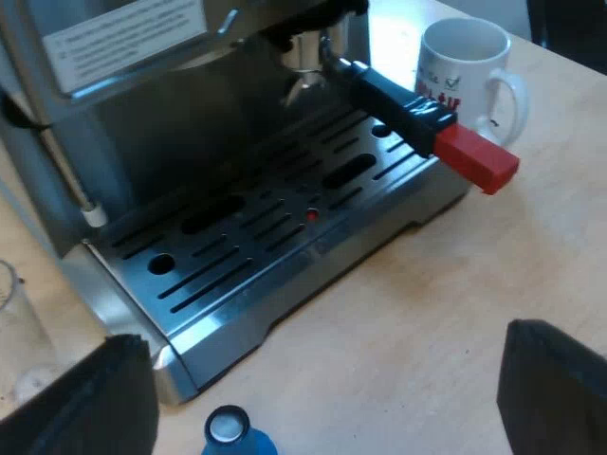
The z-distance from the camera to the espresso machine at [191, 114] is 432 mm.
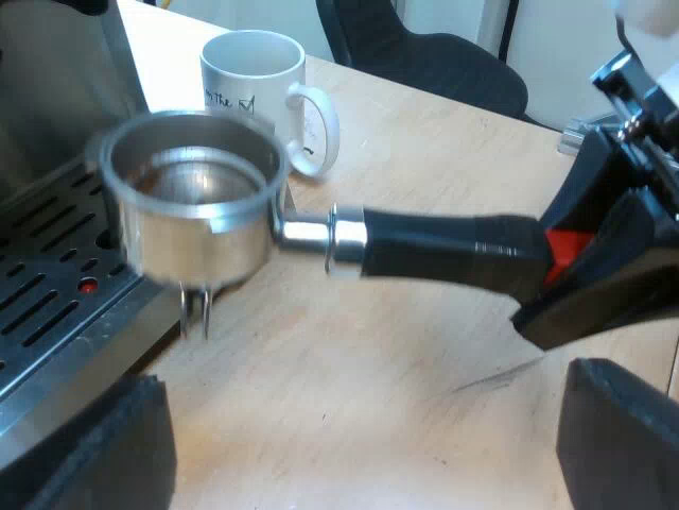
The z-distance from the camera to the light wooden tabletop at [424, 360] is 414 mm.
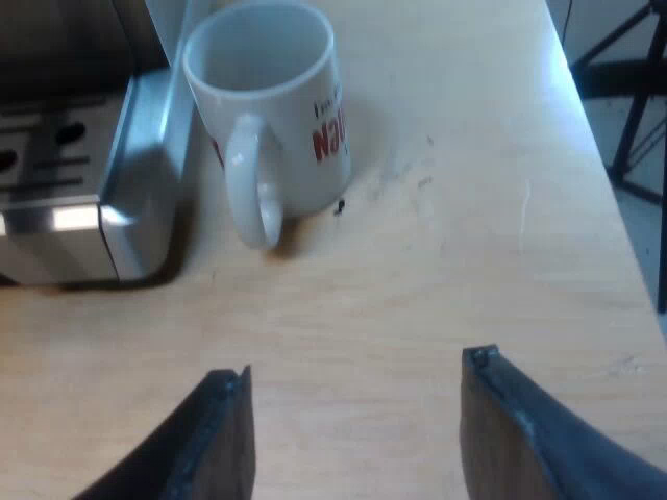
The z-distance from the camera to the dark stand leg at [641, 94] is 1165 mm.
